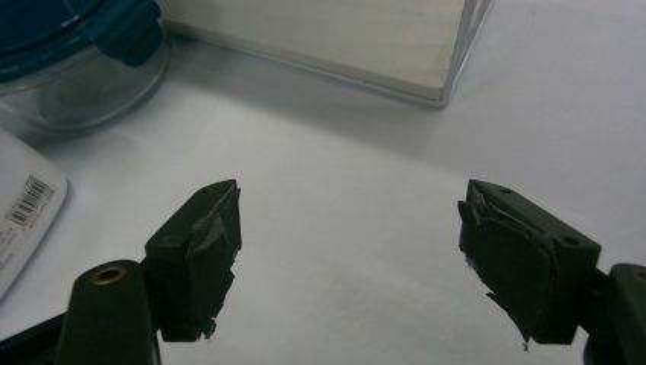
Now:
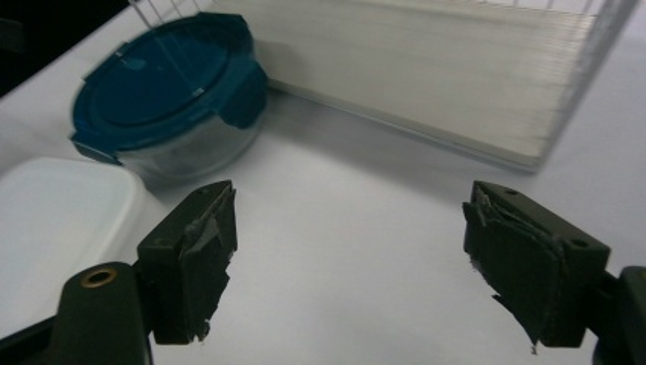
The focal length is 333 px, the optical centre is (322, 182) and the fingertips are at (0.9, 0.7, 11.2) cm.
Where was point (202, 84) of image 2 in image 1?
[80, 10]
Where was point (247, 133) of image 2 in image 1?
[144, 76]
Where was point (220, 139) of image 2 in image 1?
[112, 83]
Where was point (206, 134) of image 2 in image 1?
[88, 72]
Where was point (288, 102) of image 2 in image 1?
[197, 49]
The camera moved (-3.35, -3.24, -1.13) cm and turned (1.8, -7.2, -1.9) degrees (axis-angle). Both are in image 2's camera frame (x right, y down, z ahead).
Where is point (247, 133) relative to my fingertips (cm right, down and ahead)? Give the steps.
Same point in image 1: (144, 76)
Lens distortion: small
Corrected for the turn = (144, 76) rotated by (-1.8, 7.2, 1.9) degrees = (199, 88)
Parallax in x = 199 − 247 = -48 px
Pixels from centre = 199 − 322 = -123 px
Depth = (focal length × move right − pixels from centre × move ahead) / parallax = (333 × (-3.35) − (-123) × (-1.13)) / (-48) = (-1115.55 − 138.99) / (-48) = -1254.54 / (-48) = 26.1 cm
Right of the camera = (x − centre x) × depth / focal length = (247 − 322) × 26.1 / 333 = -5.9 cm
Down from the camera = (y − centre y) × depth / focal length = (133 − 182) × 26.1 / 333 = -3.8 cm
Offset = (right, down, depth) − fingertips = (-5.9, -3.8, 26.1) − (0.9, 0.7, 11.2) = (-6.8, -4.5, 14.9) cm
Between the fingers? no
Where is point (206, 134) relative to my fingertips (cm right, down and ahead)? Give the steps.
Same point in image 1: (88, 72)
Lens distortion: small
Corrected for the turn = (88, 72) rotated by (-1.8, 7.2, 1.9) degrees = (151, 85)
Parallax in x = 151 − 206 = -55 px
Pixels from centre = 151 − 322 = -171 px
Depth = (focal length × move right − pixels from centre × move ahead) / parallax = (333 × (-3.35) − (-171) × (-1.13)) / (-55) = (-1115.55 − 193.23) / (-55) = -1308.78 / (-55) = 23.8 cm
Right of the camera = (x − centre x) × depth / focal length = (206 − 322) × 23.8 / 333 = -8.3 cm
Down from the camera = (y − centre y) × depth / focal length = (134 − 182) × 23.8 / 333 = -3.4 cm
Offset = (right, down, depth) − fingertips = (-8.3, -3.4, 23.8) − (0.9, 0.7, 11.2) = (-9.2, -4.1, 12.6) cm
Between the fingers? no
